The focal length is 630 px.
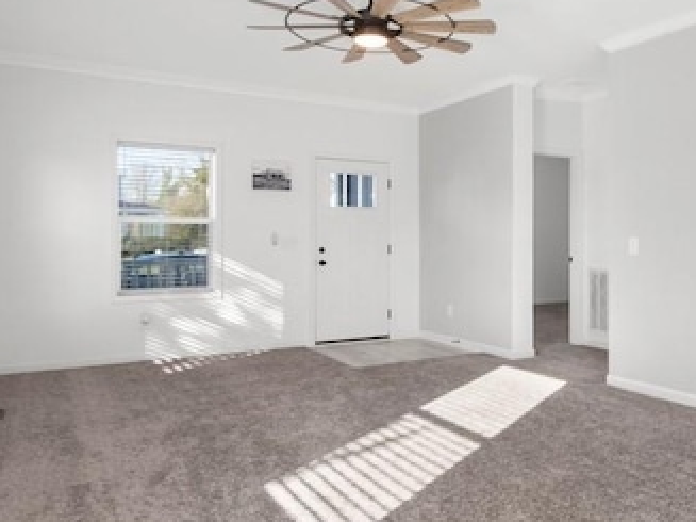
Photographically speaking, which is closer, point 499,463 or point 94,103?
point 499,463

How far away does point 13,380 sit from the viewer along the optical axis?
5270 mm

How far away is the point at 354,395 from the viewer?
459 centimetres

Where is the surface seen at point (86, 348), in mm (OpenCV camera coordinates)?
(-2229, 750, 5783)

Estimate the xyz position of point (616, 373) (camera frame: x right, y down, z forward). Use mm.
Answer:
(2021, 847, 4577)

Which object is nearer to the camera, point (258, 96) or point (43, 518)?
point (43, 518)

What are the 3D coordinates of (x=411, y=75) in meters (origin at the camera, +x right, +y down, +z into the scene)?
(0.60, -1.69, 5.72)

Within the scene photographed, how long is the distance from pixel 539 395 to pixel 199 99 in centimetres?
407

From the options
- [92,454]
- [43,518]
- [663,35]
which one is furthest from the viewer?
[663,35]

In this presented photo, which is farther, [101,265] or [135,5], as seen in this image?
[101,265]

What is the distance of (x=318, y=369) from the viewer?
548cm

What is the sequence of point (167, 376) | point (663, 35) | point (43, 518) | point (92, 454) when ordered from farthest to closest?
point (167, 376), point (663, 35), point (92, 454), point (43, 518)

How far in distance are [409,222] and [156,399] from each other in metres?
3.54

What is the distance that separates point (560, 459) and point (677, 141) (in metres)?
2.34

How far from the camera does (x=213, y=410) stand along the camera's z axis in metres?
4.30

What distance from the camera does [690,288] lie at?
4.00 m

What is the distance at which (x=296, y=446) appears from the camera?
11.5 feet

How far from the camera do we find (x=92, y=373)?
545cm

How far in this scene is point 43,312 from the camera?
5.62 meters

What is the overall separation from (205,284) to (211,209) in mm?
720

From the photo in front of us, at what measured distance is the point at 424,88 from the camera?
6.17 m

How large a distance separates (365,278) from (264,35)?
9.83 feet

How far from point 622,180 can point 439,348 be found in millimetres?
2668
